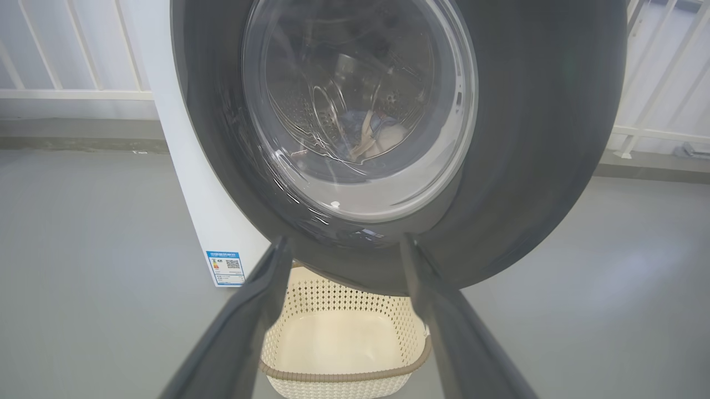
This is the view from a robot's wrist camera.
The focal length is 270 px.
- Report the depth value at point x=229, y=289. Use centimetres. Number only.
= 62.6
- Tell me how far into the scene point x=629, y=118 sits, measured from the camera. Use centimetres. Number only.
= 122.6
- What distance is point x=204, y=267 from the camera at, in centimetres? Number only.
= 66.5
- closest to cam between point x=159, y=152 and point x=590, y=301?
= point x=590, y=301
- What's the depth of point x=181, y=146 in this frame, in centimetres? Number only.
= 41.4
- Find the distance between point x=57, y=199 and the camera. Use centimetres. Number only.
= 81.9
